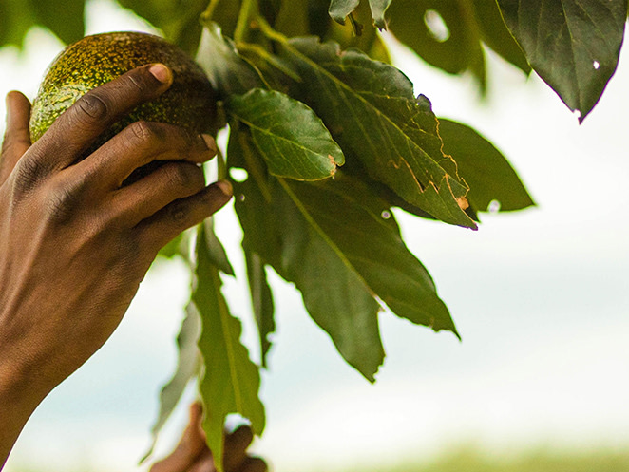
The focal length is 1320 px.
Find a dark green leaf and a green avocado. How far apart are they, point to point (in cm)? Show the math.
Dark green leaf: pixel (307, 261), depth ≈ 68.2 cm
Green avocado: pixel (116, 63), depth ≈ 65.0 cm
Difference across the image ≈ 13.5 cm
Depth difference = 68.2 - 65.0 = 3.2 cm
Total distance = √(difference across the image² + depth difference²) = √(13.5² + 3.2²) = 13.9 cm
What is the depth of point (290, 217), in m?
0.69
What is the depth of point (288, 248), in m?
0.69
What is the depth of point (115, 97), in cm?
61.2
